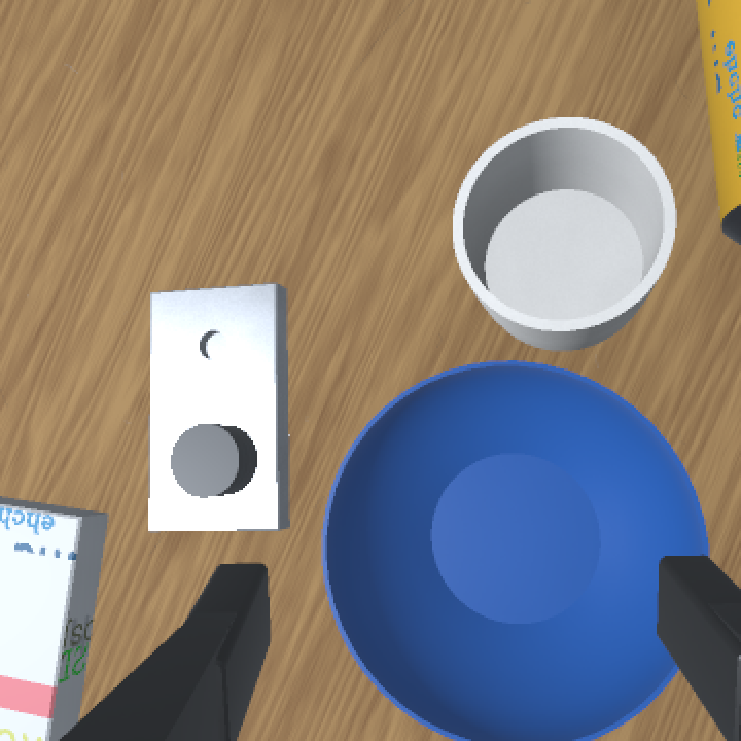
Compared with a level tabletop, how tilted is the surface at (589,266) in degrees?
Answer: 0
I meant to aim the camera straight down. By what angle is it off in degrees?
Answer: 16
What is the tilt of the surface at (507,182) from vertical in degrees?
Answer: 1
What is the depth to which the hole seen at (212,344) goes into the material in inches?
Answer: 0.2
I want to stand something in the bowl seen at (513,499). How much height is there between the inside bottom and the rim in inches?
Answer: 1.2
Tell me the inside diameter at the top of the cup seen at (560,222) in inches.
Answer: 1.8
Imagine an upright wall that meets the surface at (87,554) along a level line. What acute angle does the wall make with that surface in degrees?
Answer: 1
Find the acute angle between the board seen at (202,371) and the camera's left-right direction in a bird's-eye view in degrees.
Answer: 89
